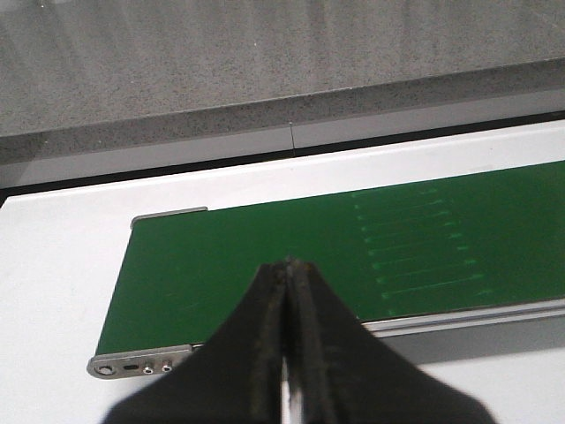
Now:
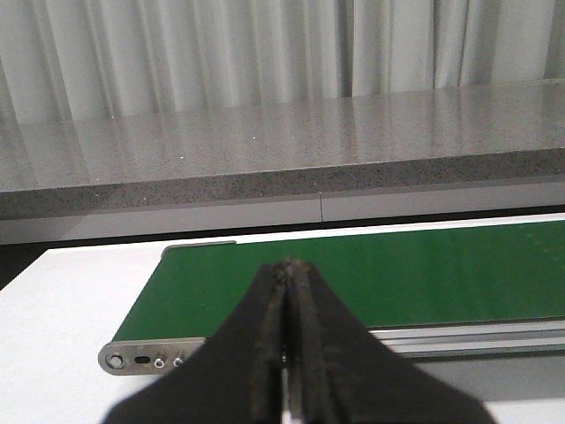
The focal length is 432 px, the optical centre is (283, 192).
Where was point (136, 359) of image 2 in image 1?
[125, 367]
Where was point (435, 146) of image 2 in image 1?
[411, 60]
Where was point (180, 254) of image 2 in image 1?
[151, 226]
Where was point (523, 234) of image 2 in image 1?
[498, 186]
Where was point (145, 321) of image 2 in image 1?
[127, 323]
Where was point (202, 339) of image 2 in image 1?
[189, 348]
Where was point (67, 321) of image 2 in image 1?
[47, 291]
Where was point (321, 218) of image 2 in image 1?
[293, 145]
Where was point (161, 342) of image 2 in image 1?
[148, 353]
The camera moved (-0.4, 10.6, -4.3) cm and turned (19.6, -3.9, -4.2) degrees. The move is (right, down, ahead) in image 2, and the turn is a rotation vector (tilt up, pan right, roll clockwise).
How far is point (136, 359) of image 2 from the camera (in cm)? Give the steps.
Match in image 1: (125, 367)
Lens distortion: small
With the camera's turn undone = (125, 367) rotated by (-19.6, 3.9, 4.2) degrees = (105, 552)
Shift in y = 552 - 359 = 193 px
Pixels from centre = 552 - 192 = 360 px
Depth = (focal length · move down - pixels from centre · move ahead) / shift = (432 · 10.6 - 360 · (-4.3)) / 193 = (4579.2 - (-1548)) / 193 = 6127.2 / 193 = 31.7 cm
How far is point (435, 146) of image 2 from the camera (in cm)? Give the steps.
Match in image 1: (411, 60)
Lens distortion: small
With the camera's turn undone = (411, 60) rotated by (-19.6, 3.9, 4.2) degrees = (442, 221)
Shift in y = 221 - 146 = 75 px
Pixels from centre = 221 - 192 = 29 px
Depth = (focal length · move down - pixels from centre · move ahead) / shift = (432 · 10.6 - 29 · (-4.3)) / 75 = (4579.2 - (-124.7)) / 75 = 4703.9 / 75 = 62.7 cm
